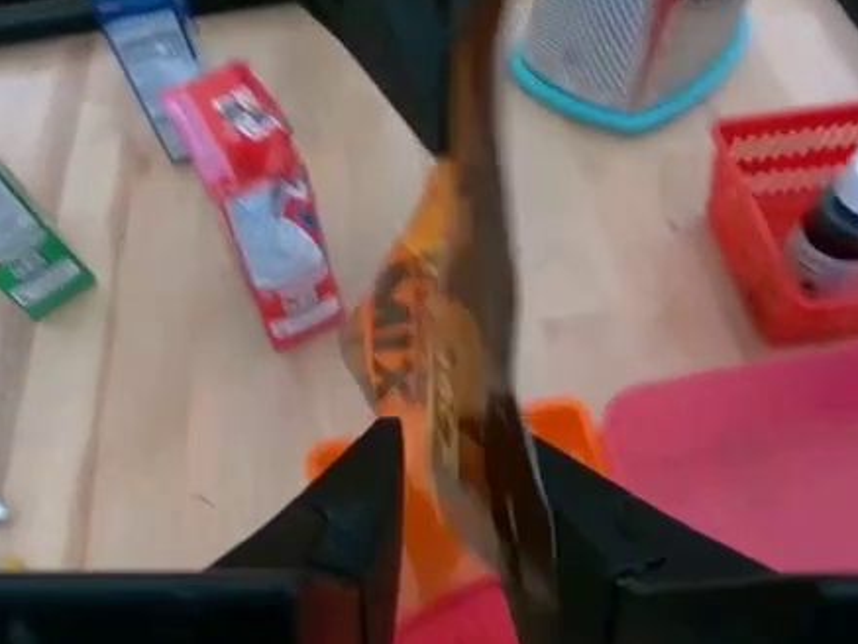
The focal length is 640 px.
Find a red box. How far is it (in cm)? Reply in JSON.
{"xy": [262, 201], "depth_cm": 25.2}
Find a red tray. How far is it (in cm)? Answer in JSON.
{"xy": [758, 271], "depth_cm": 29.7}
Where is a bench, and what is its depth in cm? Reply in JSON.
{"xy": [181, 419], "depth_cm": 32.5}
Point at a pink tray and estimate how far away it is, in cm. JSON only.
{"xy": [809, 438], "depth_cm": 28.8}
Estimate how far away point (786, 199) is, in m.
0.347
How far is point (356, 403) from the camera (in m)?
0.320
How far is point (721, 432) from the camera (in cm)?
29.4
